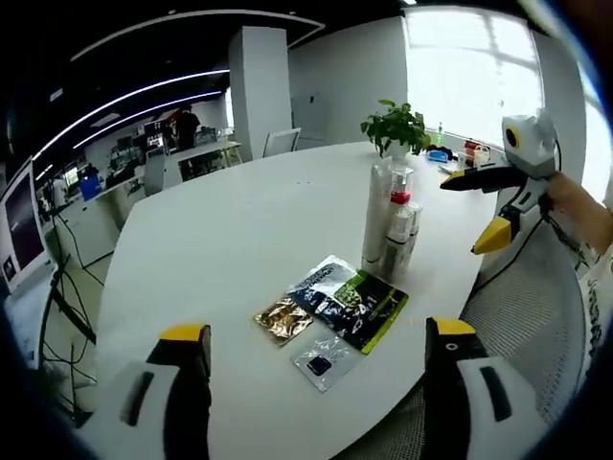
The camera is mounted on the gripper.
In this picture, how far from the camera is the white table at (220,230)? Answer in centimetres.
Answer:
46.9
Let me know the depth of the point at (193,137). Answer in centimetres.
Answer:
296.6
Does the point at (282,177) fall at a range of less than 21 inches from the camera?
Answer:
No.
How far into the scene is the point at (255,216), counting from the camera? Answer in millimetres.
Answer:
518
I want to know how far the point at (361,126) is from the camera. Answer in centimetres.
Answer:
98.4
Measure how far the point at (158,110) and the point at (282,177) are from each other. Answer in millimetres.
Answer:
5397
